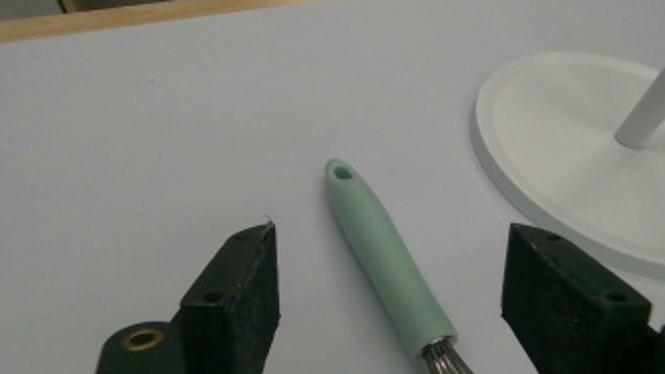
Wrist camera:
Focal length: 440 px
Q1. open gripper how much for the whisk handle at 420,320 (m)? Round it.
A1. 0.02 m

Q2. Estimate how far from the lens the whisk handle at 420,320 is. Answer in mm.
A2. Maybe 177 mm.

